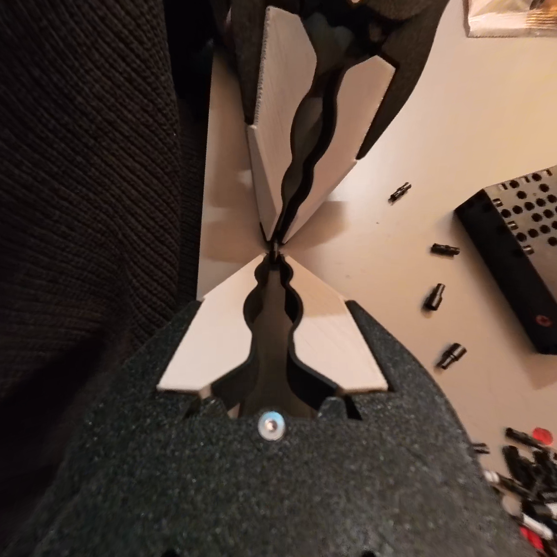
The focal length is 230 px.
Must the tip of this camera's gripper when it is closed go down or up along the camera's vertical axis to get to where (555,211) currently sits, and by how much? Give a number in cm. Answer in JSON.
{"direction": "up", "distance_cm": 2.6}

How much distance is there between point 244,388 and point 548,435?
0.179 m

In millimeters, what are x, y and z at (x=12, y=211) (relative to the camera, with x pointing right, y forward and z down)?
(-110, 97, -28)

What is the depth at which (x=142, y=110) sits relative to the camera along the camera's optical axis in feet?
0.414

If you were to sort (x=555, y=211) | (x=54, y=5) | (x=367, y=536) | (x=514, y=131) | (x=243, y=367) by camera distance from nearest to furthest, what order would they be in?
1. (x=367, y=536)
2. (x=243, y=367)
3. (x=54, y=5)
4. (x=555, y=211)
5. (x=514, y=131)

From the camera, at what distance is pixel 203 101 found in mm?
201

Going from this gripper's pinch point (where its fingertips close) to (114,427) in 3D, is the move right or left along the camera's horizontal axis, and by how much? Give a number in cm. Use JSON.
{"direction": "left", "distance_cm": 3.9}

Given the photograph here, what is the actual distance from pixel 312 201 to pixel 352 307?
0.071m

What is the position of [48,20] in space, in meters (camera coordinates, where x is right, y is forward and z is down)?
(-0.093, 0.094, -0.104)

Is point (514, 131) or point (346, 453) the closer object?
point (346, 453)

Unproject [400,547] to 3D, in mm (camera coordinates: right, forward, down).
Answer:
(19, 37, 43)

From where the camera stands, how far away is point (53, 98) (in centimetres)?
10.1

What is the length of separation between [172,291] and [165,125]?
0.100 m

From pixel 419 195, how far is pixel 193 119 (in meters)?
0.188

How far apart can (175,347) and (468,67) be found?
0.311m

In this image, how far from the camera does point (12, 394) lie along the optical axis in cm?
11.9

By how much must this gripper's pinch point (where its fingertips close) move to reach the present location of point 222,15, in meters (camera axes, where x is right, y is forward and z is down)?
(-0.040, 0.014, -0.173)

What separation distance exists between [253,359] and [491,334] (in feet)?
0.524

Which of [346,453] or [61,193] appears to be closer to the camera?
[346,453]

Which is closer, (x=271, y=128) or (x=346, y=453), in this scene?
(x=346, y=453)

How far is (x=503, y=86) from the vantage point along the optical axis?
197 millimetres

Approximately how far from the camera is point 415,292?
6.01 inches

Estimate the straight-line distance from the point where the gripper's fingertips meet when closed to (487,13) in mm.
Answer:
297

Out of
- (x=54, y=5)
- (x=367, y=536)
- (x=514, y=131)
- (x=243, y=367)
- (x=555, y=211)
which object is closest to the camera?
(x=367, y=536)

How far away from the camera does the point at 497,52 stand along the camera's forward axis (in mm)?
206

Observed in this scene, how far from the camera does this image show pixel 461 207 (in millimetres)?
161

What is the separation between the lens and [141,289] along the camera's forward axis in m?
0.137
